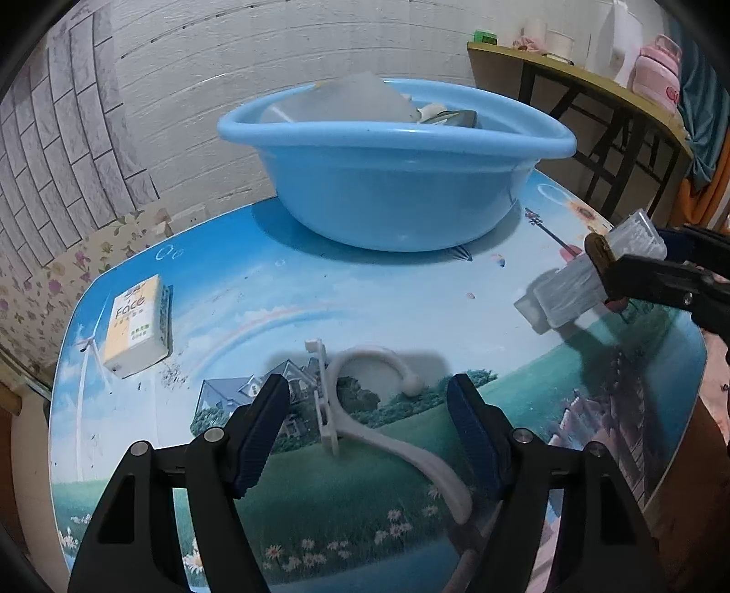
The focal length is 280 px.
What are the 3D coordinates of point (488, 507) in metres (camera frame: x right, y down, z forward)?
(0.051, 0.084, 0.086)

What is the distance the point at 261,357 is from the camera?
0.138 meters

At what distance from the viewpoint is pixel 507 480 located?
2.20 inches

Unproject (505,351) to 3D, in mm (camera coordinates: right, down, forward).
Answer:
(73, 24, 134)

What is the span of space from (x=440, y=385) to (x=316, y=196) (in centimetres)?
11.6

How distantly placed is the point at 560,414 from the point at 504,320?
0.062 meters

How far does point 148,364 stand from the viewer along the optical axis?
0.430 feet

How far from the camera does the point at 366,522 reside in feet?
0.286

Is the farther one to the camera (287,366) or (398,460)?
(287,366)

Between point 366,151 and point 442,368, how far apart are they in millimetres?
104

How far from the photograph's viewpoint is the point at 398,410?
119 millimetres

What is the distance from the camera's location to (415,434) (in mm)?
111

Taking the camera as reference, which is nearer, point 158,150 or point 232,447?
point 232,447

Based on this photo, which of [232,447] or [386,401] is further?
[386,401]

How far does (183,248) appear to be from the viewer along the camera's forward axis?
0.207m

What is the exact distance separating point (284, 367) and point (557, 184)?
0.367m

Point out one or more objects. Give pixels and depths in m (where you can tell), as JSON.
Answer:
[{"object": "white hanger hook", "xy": [389, 443]}, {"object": "blue basin", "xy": [393, 178], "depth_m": 0.116}, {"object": "table", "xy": [228, 310], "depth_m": 0.159}]

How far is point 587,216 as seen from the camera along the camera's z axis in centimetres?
22.7
